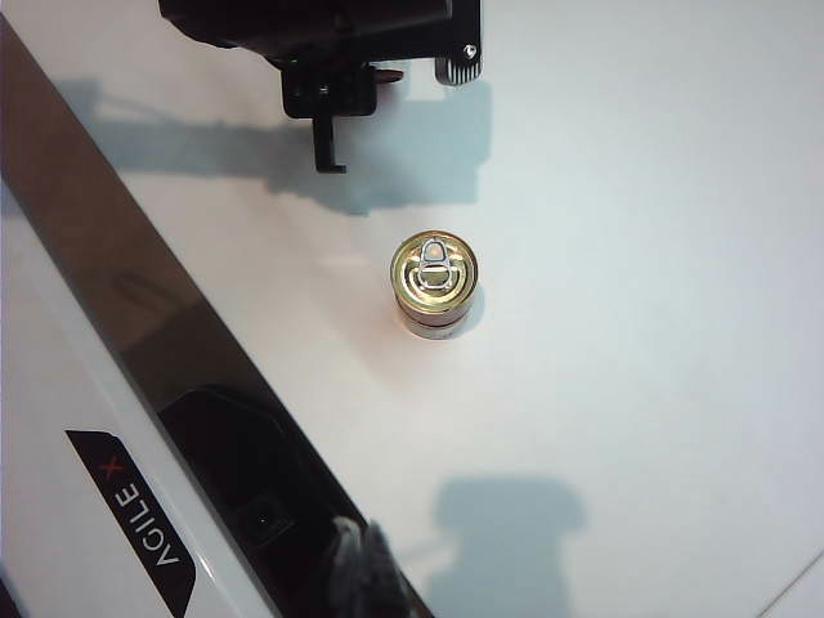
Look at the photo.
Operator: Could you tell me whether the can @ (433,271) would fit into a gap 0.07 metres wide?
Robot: yes
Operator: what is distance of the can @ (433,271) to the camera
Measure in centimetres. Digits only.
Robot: 35.9
